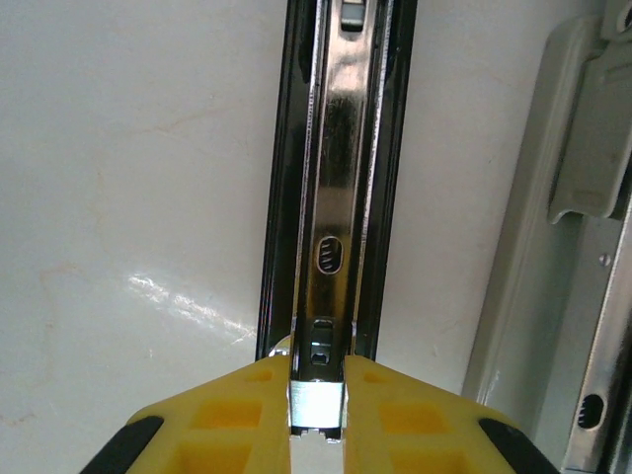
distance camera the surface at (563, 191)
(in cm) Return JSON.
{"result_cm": 9.6}
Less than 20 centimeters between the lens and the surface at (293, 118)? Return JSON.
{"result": true}
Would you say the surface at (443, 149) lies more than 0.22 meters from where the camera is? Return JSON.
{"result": false}
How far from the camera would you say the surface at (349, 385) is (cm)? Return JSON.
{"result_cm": 7.5}
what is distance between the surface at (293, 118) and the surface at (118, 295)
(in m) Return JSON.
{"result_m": 0.080}
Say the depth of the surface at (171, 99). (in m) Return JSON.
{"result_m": 0.111}
